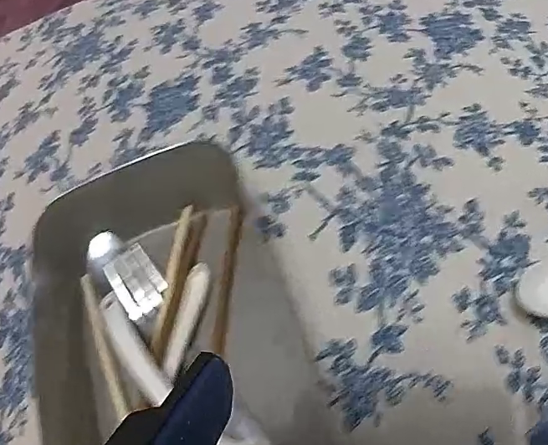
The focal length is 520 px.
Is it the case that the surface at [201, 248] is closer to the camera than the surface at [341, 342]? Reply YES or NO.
NO
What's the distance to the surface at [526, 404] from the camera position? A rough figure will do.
20 cm
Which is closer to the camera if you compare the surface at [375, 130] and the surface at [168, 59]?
The surface at [375, 130]
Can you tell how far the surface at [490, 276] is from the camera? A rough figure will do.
25 cm
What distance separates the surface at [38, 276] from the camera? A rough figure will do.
25 cm
